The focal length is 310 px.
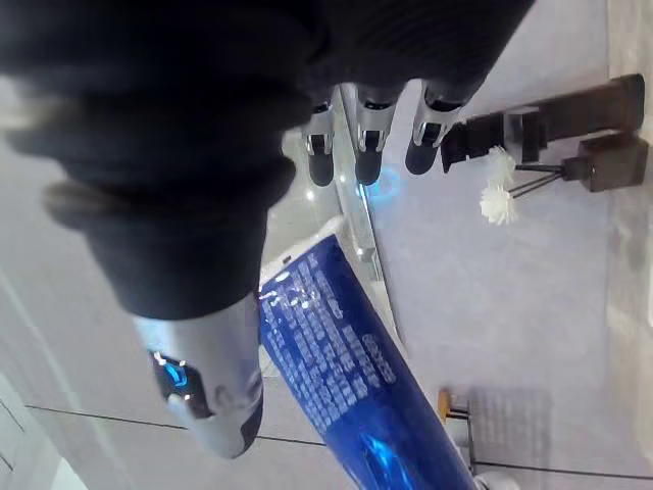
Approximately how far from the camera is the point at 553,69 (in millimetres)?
355

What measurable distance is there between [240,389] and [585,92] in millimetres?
441

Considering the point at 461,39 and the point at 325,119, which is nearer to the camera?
the point at 461,39

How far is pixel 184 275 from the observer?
60 mm

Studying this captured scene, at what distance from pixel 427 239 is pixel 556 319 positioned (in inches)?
8.58

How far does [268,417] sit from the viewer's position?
74.7 centimetres

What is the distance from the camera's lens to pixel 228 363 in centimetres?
7.3

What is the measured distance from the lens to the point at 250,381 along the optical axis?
8.0 cm

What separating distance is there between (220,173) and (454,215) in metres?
0.451

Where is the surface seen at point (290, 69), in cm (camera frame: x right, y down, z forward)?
(-0.5, -3.3, 5.5)

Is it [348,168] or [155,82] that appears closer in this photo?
[155,82]

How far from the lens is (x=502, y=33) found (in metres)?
0.066

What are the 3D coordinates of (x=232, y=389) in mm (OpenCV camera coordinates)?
(-21, 33, 77)

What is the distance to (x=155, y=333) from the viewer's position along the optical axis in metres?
0.067

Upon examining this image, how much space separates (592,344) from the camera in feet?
1.442

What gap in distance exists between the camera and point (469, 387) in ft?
1.742

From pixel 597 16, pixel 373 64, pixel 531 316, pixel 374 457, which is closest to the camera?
pixel 373 64

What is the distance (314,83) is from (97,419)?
47.98 inches

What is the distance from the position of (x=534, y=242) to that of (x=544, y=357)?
18.9 centimetres

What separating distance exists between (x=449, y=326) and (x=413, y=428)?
1.404ft

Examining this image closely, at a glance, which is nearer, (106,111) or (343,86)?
(106,111)

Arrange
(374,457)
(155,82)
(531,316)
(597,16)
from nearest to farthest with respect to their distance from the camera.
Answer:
(155,82), (374,457), (597,16), (531,316)

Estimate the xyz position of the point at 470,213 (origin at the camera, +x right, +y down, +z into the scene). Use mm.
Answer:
(218, -61, 437)
